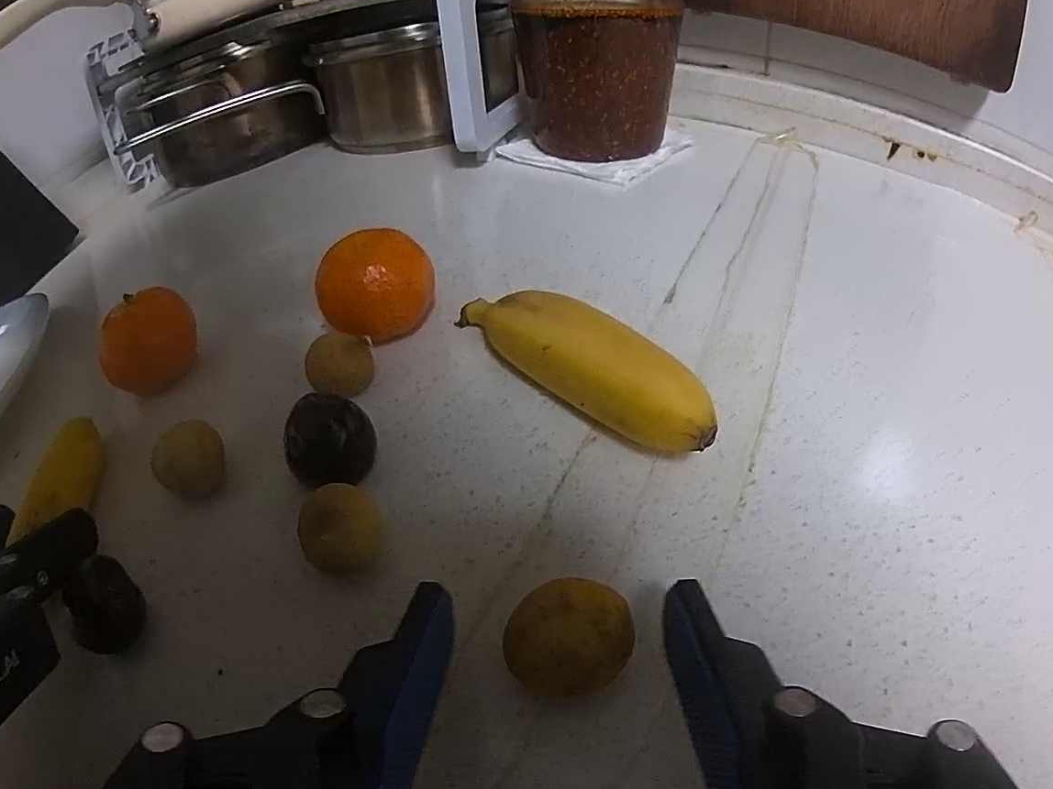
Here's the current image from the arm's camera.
is the jar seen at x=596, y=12 closer to the camera than the small tan fruit seen at x=189, y=463 or farther? one word please
Farther.

Say right or left: which way should the small tan fruit seen at x=189, y=463 move to be centred horizontally in this photo?
Right.

Someone wants to drag the small tan fruit seen at x=189, y=463 to the jar. Do they drag it right or left in the picture?
Right.

Across the image, toward the small tan fruit seen at x=189, y=463, which way does the small round yellow-brown fruit seen at x=571, y=637 need to go? Left or right?
Left.

Fingers open to 1.1 centimeters. Is the small round yellow-brown fruit seen at x=571, y=637 narrow enough for them?
No.

which direction in depth does the jar travel to get to the small round yellow-brown fruit seen at x=571, y=637: farther from the camera or closer to it?
Closer.

To reach the small tan fruit seen at x=189, y=463, which vertical direction in the picture must the small round yellow-brown fruit seen at x=571, y=637 travel?
Up.

